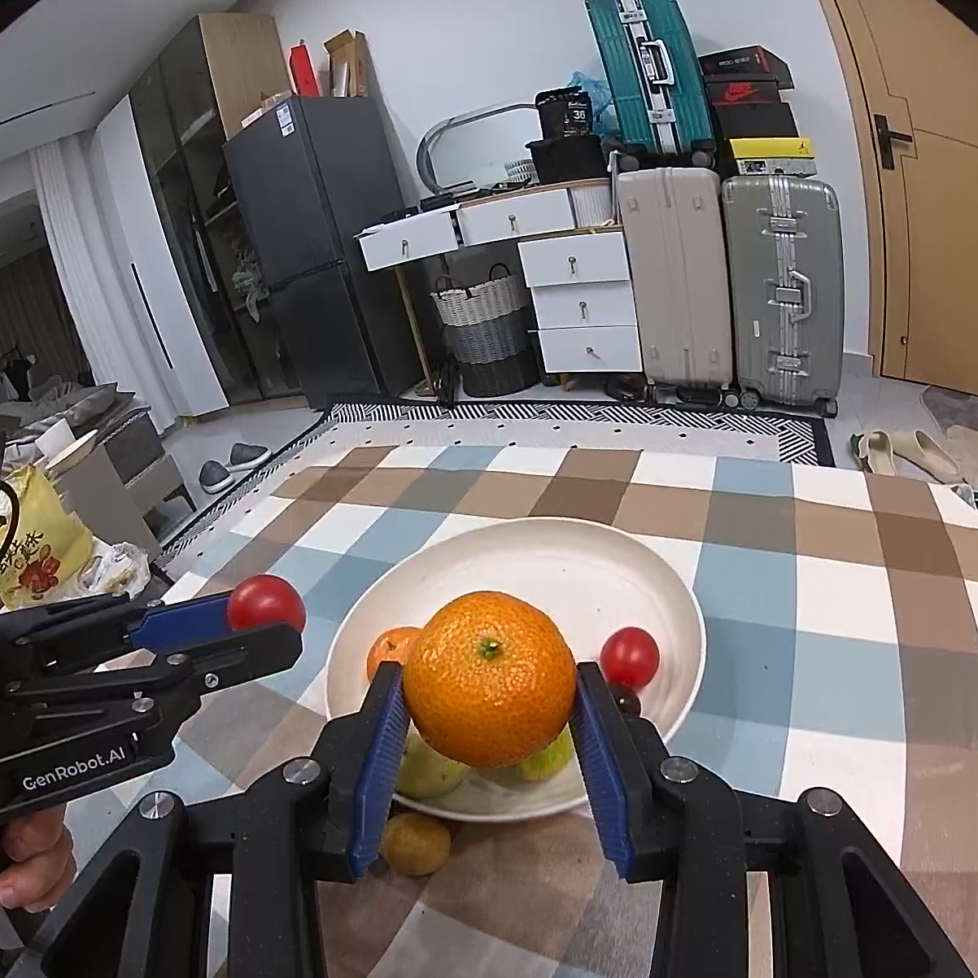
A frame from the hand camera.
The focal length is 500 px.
How wide do my fingers need to spread to hold the orange at pixel <488, 670>, in m? Tell me briefly.
Answer:
Roughly 0.039 m.
Depth comparison between the red tomato at pixel <628, 656> and the orange at pixel <488, 670>: which is farther? Answer in a sentence.
Answer:
The red tomato is the more distant one.
